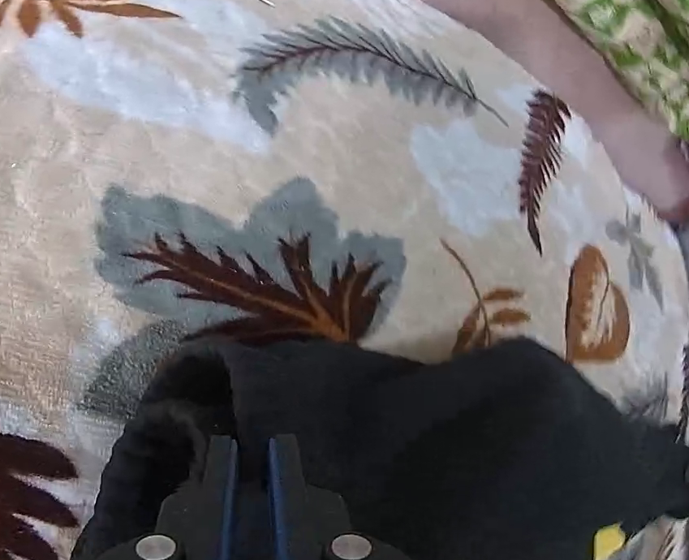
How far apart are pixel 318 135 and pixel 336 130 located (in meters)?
0.014

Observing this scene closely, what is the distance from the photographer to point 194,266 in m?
0.190

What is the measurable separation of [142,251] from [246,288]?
0.149 feet

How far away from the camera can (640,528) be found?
364mm

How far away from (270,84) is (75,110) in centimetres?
10.5

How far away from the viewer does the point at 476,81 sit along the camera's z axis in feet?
1.302

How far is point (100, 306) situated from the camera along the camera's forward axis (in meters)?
0.160

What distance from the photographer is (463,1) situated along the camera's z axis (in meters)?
0.393

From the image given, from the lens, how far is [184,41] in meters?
0.220

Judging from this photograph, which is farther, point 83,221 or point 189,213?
point 189,213

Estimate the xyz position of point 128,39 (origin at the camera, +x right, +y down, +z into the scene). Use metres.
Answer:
(-0.095, -0.116, 0.200)

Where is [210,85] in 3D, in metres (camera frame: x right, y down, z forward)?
(-0.061, -0.094, 0.221)

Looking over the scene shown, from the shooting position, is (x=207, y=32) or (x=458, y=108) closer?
(x=207, y=32)

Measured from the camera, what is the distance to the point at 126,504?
122 millimetres

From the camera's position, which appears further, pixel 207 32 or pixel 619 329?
pixel 619 329

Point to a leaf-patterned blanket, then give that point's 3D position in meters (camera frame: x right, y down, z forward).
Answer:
(31,178), at (-0.112, -0.040, 0.155)

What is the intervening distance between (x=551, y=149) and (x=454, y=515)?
36.9 centimetres

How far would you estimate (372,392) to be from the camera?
19.2cm
